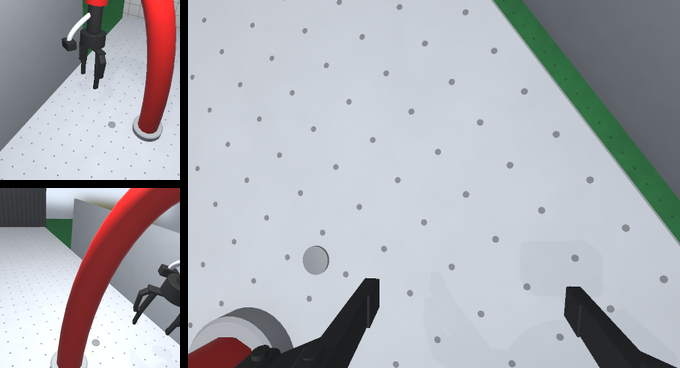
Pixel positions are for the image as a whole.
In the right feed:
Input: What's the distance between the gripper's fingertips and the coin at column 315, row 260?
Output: approx. 158 millimeters
